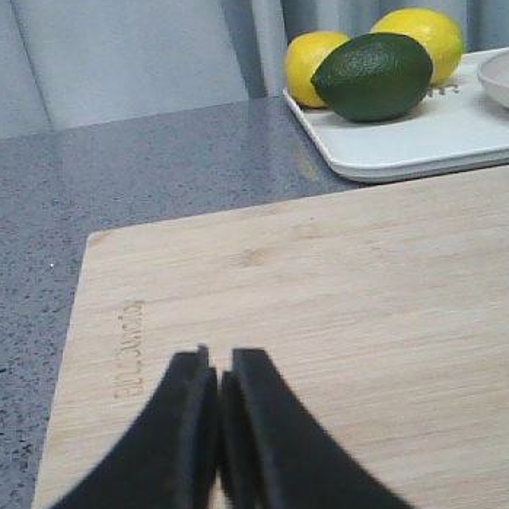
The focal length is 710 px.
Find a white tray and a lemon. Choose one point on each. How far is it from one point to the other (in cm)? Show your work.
White tray: at (458, 130), depth: about 50.0 cm
Lemon: at (426, 25), depth: about 58.7 cm
Gap across the image: about 9.8 cm
Depth gap = 58.7 - 50.0 = 8.7 cm
Total distance = sqrt(gap across the image^2 + depth gap^2) = sqrt(9.8^2 + 8.7^2) = 13.1 cm
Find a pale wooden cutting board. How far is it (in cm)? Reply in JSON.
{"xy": [477, 327], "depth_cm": 24.9}
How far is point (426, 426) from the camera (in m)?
0.206
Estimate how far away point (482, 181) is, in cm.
37.3
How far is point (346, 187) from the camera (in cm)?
43.5
